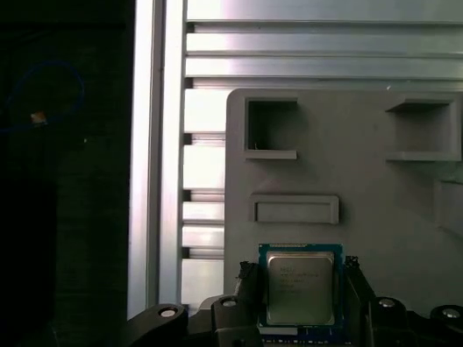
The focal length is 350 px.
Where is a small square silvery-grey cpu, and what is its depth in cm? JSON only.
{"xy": [301, 276], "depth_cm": 14.5}
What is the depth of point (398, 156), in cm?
20.4
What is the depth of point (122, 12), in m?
1.119
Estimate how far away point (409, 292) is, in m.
0.231
